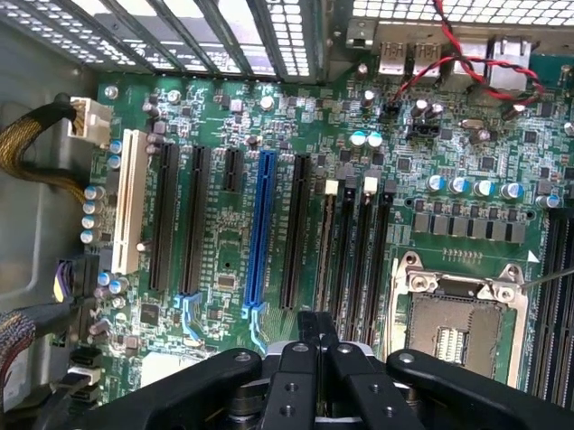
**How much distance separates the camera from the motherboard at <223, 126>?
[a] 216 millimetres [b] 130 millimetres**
a

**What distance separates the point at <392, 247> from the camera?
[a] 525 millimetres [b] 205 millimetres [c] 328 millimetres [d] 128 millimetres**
b

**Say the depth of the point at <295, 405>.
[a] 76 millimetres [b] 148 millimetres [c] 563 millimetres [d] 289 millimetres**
a

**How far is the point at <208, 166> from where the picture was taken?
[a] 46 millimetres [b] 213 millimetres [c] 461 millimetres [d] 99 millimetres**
b

